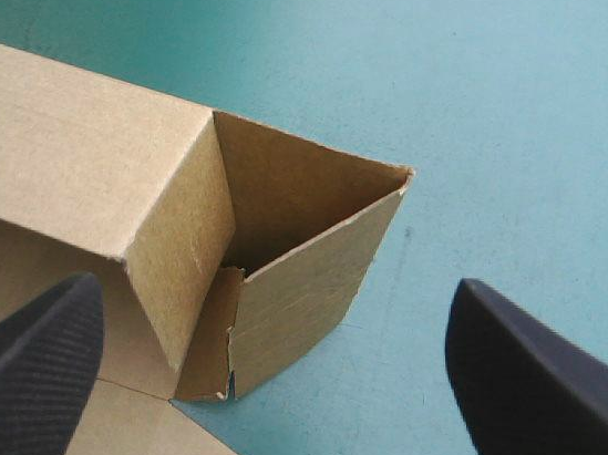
1. How far forward until the jaws are level with the box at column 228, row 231?
Estimated 22.1 cm.
2. Is the box left or right of the robot hand?
It's left for the box.
